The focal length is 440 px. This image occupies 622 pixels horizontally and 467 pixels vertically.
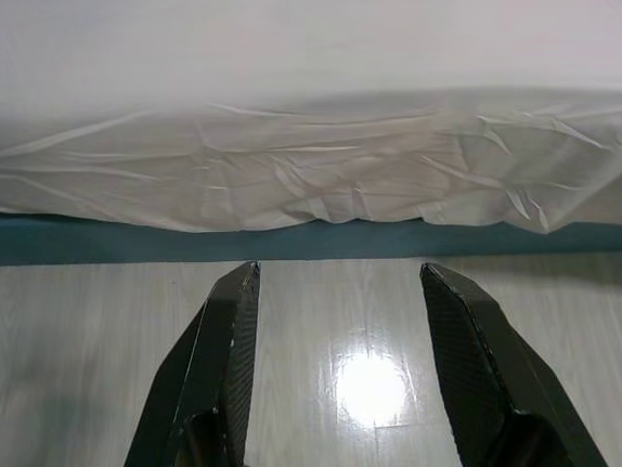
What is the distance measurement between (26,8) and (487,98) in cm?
45.9

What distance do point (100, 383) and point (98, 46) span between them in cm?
52.1

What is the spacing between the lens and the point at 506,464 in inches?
2.91

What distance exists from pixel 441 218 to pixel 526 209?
102 mm

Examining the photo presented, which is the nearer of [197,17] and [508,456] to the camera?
[508,456]

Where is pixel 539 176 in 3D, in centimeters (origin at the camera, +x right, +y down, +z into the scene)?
(25.8, -6.5, 48.6)

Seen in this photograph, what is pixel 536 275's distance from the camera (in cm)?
81.3

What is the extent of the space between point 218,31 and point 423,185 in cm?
27.1

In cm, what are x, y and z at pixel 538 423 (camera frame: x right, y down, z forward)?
(3.4, 2.9, 6.6)

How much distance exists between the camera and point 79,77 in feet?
1.279

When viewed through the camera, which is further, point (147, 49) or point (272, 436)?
point (272, 436)

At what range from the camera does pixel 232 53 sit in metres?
0.397

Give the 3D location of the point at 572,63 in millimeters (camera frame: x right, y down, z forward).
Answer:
(245, -159, 398)

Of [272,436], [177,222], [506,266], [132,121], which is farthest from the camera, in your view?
[506,266]

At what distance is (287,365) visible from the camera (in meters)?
0.724

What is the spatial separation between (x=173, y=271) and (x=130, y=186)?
0.303 metres

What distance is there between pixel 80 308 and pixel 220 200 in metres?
0.392

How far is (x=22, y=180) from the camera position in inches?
17.71

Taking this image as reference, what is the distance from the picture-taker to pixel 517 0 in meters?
0.422

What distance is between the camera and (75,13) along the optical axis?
42.0cm

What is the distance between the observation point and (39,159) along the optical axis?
0.419 meters

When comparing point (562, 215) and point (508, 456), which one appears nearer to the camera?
point (508, 456)

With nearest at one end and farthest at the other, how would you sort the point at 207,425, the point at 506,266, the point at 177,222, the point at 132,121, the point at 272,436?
the point at 207,425 → the point at 132,121 → the point at 177,222 → the point at 272,436 → the point at 506,266
